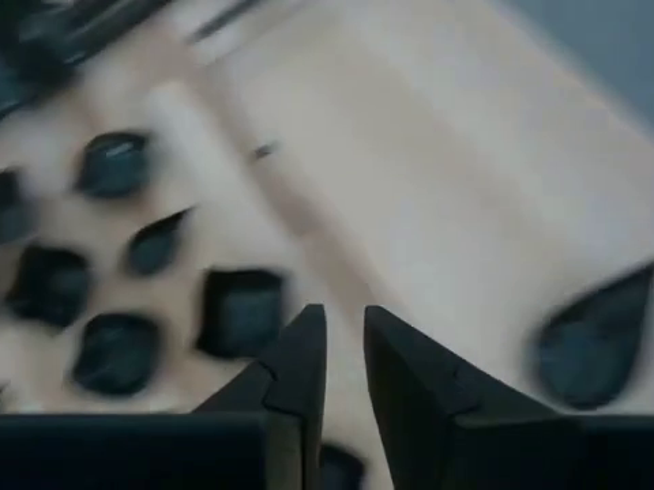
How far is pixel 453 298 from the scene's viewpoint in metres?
0.27

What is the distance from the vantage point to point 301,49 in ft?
1.11

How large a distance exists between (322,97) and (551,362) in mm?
228

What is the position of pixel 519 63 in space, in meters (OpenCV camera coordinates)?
(0.133, -0.126, 0.312)

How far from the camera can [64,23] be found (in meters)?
0.54

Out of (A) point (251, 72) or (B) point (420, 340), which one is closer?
(B) point (420, 340)

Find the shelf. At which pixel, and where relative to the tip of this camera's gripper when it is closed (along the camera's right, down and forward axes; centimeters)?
[466,178], offset (8.7, -6.2, 18.4)

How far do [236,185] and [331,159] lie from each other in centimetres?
19.6

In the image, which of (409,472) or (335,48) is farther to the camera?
(335,48)

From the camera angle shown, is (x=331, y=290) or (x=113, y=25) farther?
(x=113, y=25)

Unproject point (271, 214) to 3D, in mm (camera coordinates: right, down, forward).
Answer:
(-59, -32, 462)

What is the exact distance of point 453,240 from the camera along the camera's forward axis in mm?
283

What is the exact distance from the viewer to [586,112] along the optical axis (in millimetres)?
296

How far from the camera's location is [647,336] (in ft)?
0.79

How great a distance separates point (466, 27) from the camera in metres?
0.33

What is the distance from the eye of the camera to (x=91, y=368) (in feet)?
1.34

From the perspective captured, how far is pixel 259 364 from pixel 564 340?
0.740 ft
